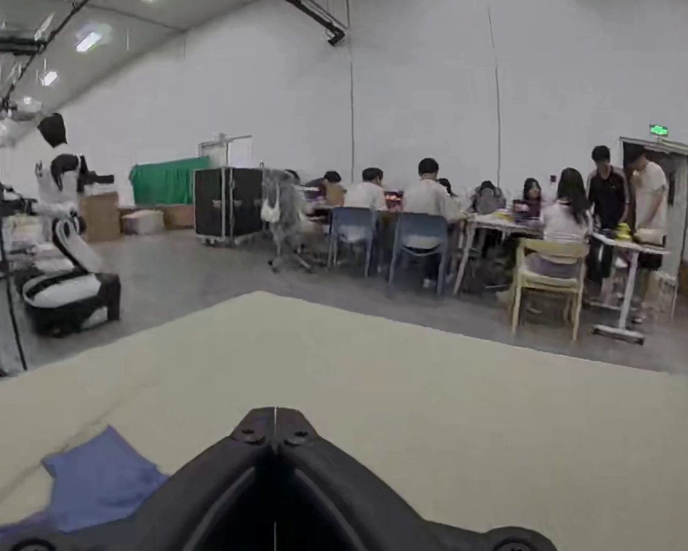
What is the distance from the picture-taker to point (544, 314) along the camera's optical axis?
2980mm

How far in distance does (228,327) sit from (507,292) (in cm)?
314.9

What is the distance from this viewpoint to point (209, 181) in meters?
4.989

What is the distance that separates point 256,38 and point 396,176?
14.165 feet

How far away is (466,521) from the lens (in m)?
0.453

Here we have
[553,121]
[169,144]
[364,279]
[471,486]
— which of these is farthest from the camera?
[169,144]

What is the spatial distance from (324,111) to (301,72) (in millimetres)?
996

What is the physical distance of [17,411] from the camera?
505 mm

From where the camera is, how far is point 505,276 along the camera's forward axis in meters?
4.039

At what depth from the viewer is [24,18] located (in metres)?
3.630

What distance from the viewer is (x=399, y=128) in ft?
18.391

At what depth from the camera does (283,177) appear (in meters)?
3.628

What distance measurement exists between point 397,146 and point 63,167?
5.085m

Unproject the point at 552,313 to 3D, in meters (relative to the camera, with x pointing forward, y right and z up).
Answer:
(3.006, 1.999, -0.358)

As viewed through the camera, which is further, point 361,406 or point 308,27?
point 308,27

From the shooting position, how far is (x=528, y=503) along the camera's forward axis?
0.477m

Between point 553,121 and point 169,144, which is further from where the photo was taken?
point 169,144

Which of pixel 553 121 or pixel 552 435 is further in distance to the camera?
pixel 553 121

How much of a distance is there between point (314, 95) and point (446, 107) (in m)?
2.483

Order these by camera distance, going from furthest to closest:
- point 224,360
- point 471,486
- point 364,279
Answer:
1. point 364,279
2. point 224,360
3. point 471,486

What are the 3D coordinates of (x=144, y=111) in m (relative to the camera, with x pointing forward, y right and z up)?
(7.373, -4.996, 4.322)

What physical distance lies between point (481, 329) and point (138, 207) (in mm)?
7831

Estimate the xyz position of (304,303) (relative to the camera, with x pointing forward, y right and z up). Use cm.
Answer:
(144.3, -16.3, -11.7)
